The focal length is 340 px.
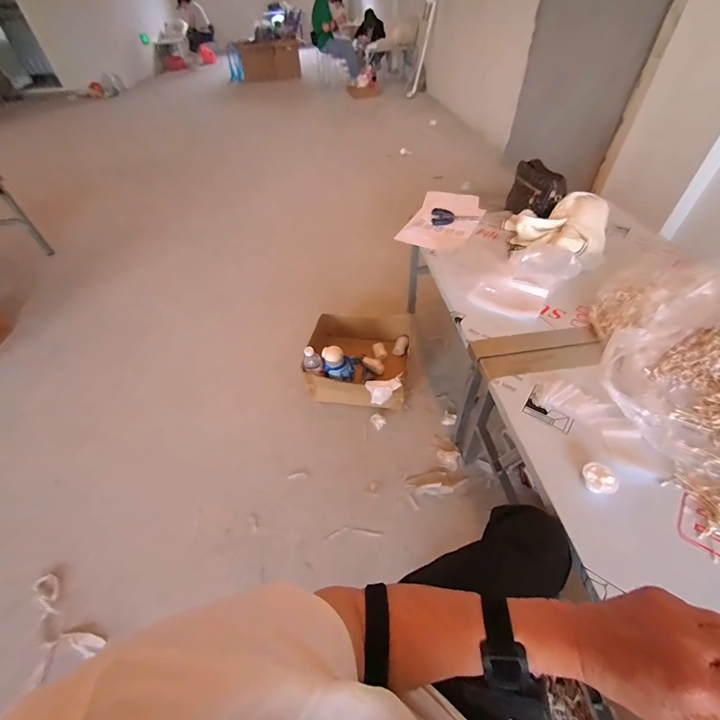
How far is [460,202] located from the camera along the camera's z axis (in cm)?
133.5

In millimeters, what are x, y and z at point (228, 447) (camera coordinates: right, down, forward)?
(-633, 420, 1639)

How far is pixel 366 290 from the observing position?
1765mm

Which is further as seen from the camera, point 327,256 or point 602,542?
point 327,256

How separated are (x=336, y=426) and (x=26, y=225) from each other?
233.3 centimetres

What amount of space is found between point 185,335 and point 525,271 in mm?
1354

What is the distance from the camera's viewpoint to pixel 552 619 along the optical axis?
0.938ft

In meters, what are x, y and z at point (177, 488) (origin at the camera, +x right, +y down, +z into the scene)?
(-0.804, 0.566, 1.509)

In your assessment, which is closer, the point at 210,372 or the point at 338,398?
the point at 338,398

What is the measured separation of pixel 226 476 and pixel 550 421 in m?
1.460

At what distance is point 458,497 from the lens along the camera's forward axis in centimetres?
102.4

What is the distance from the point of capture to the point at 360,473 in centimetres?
113.0

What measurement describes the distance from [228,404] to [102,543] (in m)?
0.696

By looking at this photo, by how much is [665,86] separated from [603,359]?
1.594m

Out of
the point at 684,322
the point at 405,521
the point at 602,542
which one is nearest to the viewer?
the point at 602,542

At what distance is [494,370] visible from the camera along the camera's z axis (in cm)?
80.0

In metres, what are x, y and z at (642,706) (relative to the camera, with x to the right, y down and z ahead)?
(0.194, 0.238, 0.235)

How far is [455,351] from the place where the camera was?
1371 millimetres

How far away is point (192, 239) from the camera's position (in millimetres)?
1630

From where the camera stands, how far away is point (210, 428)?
1.585m

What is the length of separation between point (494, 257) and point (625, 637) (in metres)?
0.984

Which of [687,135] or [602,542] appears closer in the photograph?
[602,542]

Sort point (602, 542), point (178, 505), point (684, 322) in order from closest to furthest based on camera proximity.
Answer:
point (602, 542)
point (684, 322)
point (178, 505)
